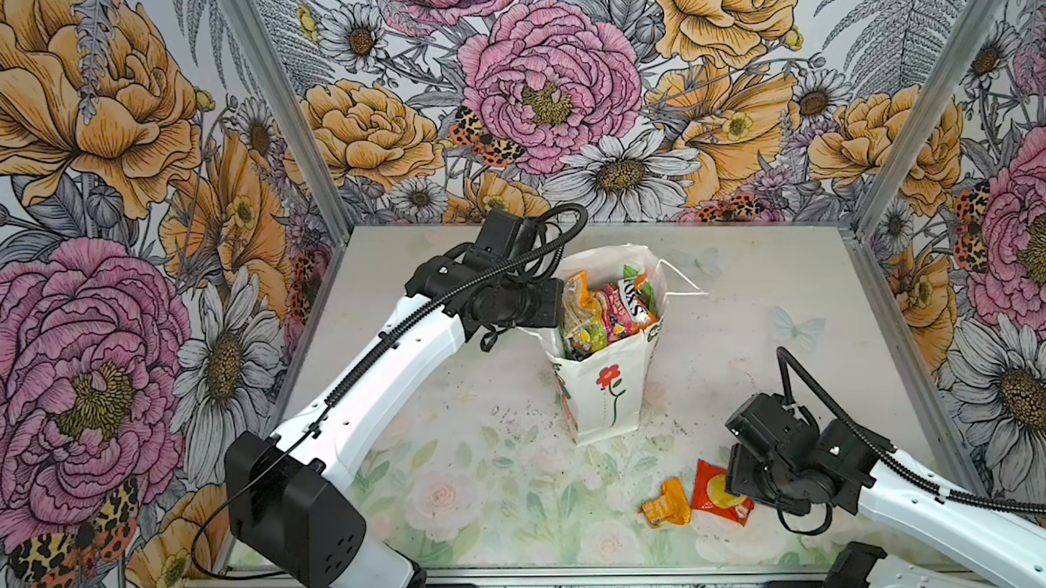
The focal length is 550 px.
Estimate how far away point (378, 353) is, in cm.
48.8
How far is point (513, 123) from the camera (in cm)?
106.3
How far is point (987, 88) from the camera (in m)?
0.907
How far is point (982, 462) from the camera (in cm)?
92.7
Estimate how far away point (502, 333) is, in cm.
68.5
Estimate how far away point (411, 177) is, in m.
1.160
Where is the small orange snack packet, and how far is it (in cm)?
(673, 507), 83.7 cm
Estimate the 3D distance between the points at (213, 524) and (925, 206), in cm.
120.0
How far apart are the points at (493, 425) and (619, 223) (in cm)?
57.0
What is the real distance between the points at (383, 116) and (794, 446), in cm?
90.2
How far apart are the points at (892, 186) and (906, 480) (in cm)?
83.8
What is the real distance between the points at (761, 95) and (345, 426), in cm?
91.1
